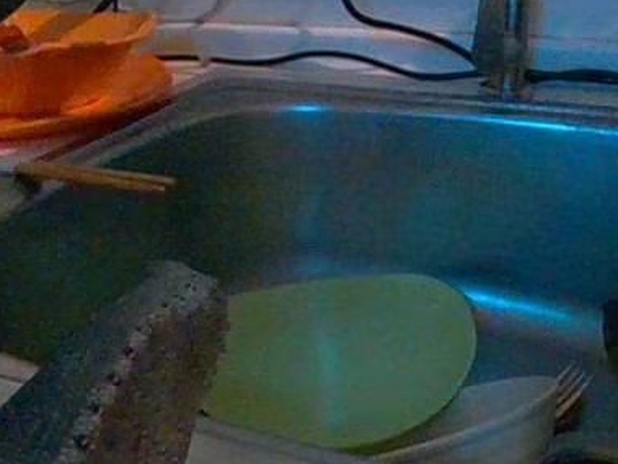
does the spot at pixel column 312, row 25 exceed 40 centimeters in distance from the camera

Yes.

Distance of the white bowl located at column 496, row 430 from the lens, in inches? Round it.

About 14 inches from the camera.

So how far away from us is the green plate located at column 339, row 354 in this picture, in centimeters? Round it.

Maybe 50 centimeters.

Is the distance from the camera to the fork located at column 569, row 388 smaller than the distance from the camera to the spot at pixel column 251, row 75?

Yes.

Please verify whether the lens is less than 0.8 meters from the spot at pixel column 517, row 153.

Yes.

